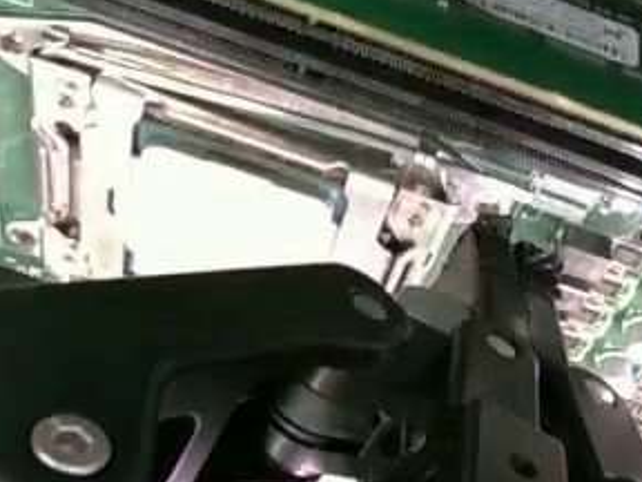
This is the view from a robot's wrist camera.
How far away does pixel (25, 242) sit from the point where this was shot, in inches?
8.6in.
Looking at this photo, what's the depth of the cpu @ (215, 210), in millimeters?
184mm.
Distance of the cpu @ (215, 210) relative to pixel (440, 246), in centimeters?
4.6cm.
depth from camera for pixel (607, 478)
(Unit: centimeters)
9.9cm.
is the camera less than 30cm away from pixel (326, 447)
Yes.
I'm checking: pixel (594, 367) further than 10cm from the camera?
Yes.
